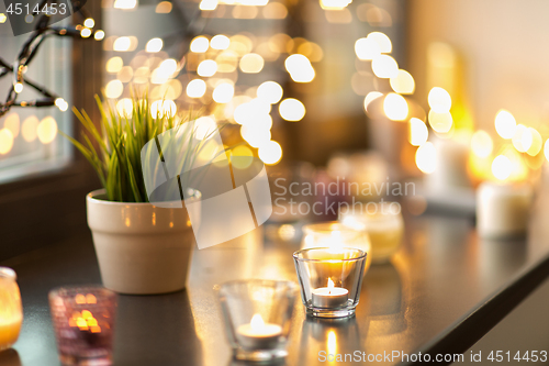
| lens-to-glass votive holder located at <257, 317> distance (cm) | 75.2 |
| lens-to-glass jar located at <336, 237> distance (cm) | 96.1 |
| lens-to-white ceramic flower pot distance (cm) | 87.2 |
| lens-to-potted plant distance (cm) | 86.6 |
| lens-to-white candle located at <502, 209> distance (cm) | 116.5 |
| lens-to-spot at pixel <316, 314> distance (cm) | 84.1 |
